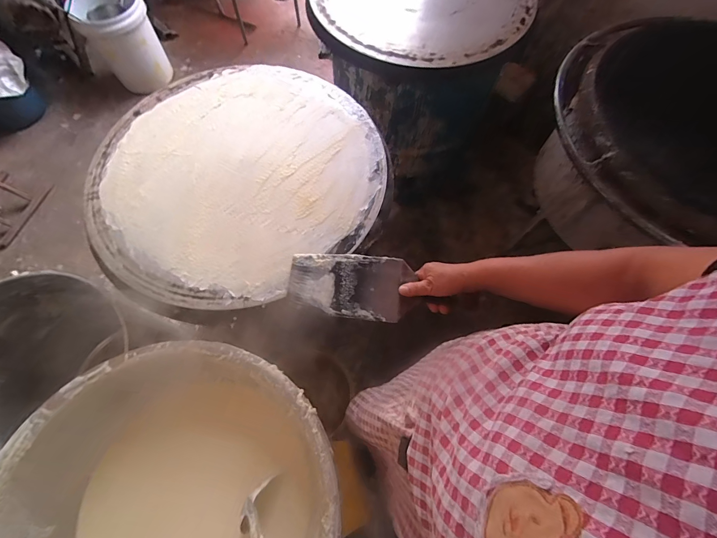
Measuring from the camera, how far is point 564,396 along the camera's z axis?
227 millimetres

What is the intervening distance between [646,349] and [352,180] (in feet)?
1.937

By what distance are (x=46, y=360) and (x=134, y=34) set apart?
1550 mm

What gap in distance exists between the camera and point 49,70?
178.7cm

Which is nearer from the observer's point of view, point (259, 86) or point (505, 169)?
point (259, 86)

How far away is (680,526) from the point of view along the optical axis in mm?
138

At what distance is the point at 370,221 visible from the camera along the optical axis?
0.673 meters

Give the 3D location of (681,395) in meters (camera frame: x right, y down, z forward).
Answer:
(0.162, 0.064, 0.165)

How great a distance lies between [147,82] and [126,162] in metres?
1.458

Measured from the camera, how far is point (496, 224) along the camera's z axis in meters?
1.492

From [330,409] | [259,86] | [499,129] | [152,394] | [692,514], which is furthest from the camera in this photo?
[499,129]

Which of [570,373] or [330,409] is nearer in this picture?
[570,373]

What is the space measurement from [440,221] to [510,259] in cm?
120.4

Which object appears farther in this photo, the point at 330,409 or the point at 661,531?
the point at 330,409

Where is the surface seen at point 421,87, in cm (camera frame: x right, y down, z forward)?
(18.4, -52.7, 95.9)

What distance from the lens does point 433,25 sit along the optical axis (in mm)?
885

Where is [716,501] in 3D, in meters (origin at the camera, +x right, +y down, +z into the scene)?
(0.143, 0.092, 0.131)

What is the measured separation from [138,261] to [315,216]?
344 millimetres

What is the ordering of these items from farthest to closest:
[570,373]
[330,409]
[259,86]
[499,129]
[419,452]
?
[499,129], [330,409], [259,86], [419,452], [570,373]

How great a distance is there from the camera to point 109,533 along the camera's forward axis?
0.610 meters

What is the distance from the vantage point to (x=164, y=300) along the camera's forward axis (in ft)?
1.967

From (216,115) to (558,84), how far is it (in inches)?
32.48

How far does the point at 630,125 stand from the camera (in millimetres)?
683
